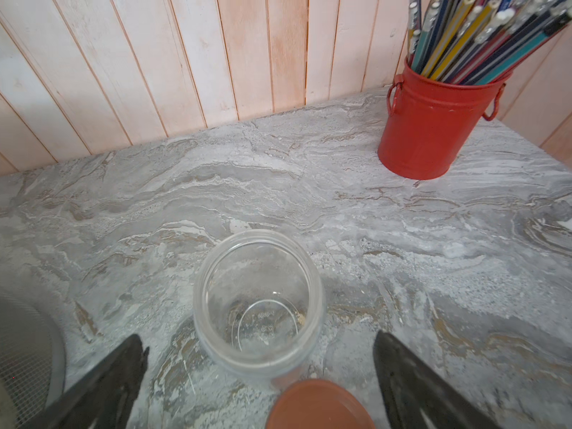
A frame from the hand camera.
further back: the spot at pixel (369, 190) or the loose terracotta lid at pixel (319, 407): The spot at pixel (369, 190)
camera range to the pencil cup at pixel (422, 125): 28.4 cm
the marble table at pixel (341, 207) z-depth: 30.9 cm
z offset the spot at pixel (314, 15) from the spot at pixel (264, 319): 14.1 cm
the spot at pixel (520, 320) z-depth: 23.3 cm
